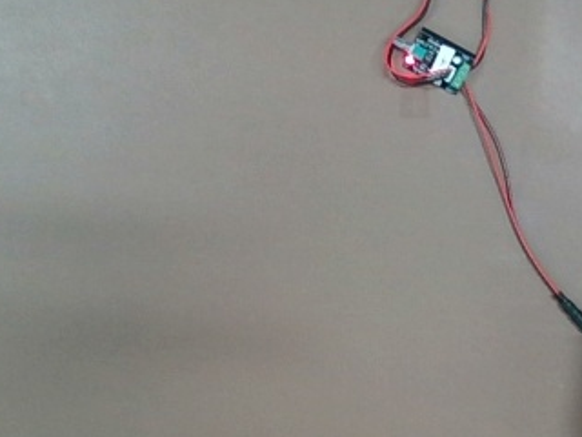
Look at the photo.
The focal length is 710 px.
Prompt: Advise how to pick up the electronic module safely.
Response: Disconnect power, then hold its edges.

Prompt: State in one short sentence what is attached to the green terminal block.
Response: Red and black wires are attached to the green terminal block.

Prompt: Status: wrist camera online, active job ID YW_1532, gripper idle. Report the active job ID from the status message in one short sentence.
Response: The active job ID is YW_1532.

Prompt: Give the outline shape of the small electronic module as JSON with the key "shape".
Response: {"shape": "rectangular"}

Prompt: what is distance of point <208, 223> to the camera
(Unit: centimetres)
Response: ~60 cm

